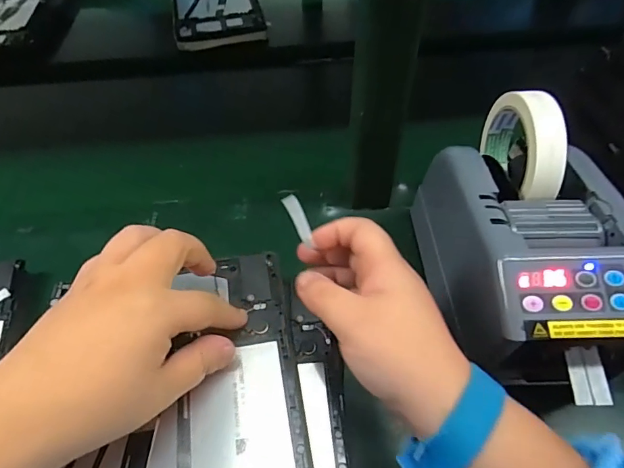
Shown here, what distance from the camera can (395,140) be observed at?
1.376 ft

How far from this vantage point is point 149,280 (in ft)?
0.708

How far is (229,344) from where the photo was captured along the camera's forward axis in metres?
0.251

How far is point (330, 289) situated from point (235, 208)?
0.272m

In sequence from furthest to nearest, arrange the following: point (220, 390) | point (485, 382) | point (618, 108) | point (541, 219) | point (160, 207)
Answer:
point (160, 207), point (618, 108), point (541, 219), point (220, 390), point (485, 382)

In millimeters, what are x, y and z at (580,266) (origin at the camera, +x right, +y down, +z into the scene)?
(159, 19, 269)

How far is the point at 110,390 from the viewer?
19.3cm

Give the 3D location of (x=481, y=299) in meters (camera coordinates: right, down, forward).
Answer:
(0.110, 0.042, 0.294)

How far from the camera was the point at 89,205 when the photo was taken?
509 millimetres

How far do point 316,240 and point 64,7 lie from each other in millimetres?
902

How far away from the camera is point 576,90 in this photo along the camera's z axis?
444mm

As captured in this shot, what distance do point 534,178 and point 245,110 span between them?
74.0 centimetres

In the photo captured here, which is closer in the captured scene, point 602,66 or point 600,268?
point 600,268

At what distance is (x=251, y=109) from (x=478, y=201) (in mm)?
734

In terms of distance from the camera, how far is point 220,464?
23.0 cm

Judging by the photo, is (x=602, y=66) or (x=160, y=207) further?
(x=160, y=207)

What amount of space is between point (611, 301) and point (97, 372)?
0.277m

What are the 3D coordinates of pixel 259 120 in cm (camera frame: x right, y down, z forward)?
(-11.6, -25.1, 96.2)

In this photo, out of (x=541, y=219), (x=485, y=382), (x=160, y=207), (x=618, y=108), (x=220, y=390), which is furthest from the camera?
(x=160, y=207)

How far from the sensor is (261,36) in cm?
76.1

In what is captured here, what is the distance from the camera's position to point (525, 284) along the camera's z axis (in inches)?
10.50

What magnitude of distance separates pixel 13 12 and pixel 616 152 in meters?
0.991

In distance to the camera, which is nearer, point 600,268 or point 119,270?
point 119,270
